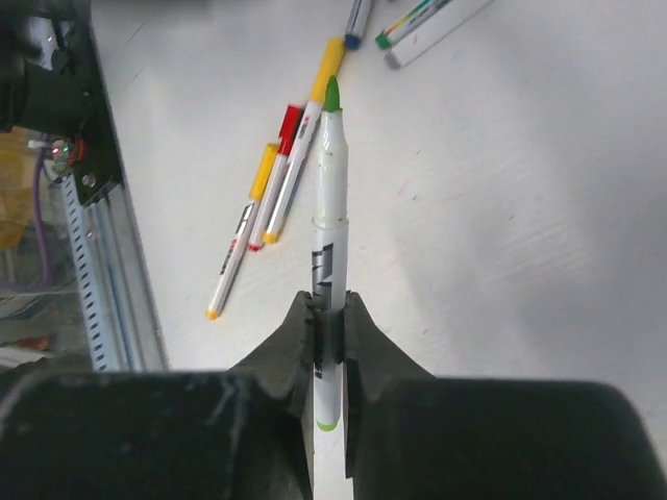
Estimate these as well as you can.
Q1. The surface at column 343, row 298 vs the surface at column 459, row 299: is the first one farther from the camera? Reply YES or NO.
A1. NO

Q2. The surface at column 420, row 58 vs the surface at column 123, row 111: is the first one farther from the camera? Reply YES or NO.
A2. NO

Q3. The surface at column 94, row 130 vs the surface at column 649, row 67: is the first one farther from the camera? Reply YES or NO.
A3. YES

